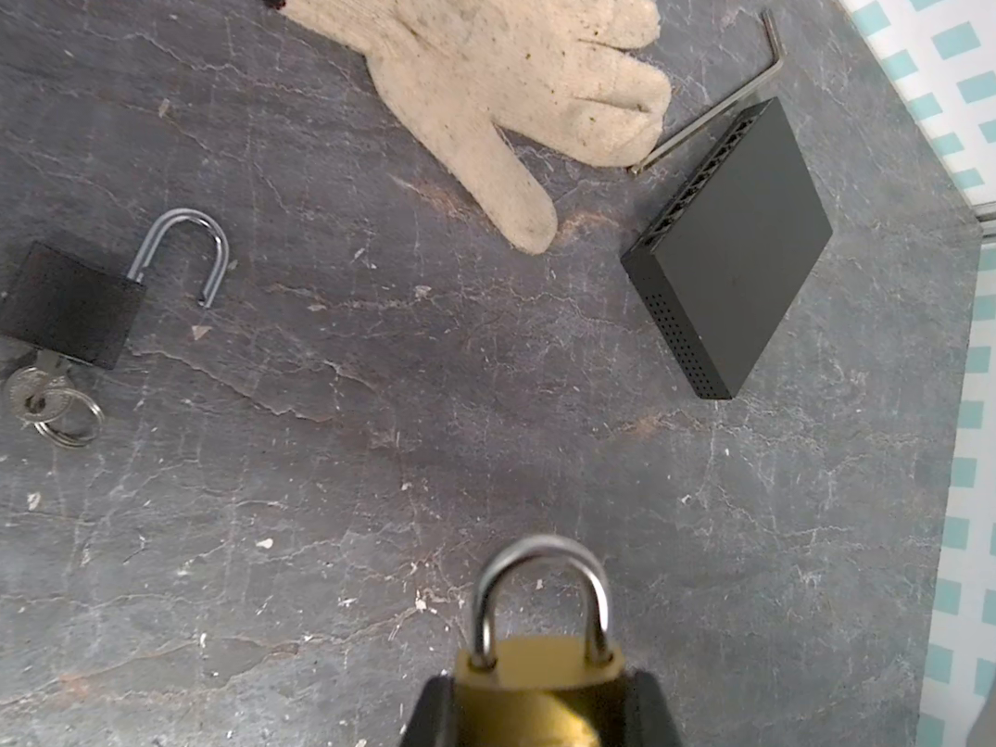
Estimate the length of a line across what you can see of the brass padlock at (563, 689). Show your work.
Actual span ≈ 2.3 cm
Edges: (456, 689), (624, 689)
Span in the image = 624 − 456 = 168 px
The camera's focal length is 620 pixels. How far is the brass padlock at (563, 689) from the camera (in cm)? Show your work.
Distance from the camera = focal length × actual span / span in the image = 620 × 2.3 / 168 = 8.5 cm
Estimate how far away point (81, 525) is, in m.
0.198
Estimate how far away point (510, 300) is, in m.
0.299
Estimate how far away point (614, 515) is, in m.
0.338
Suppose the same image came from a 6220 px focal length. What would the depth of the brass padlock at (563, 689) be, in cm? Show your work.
Distance from the camera = focal length × actual span / span in the image = 6220 × 2.3 / 168 = 85.2 cm
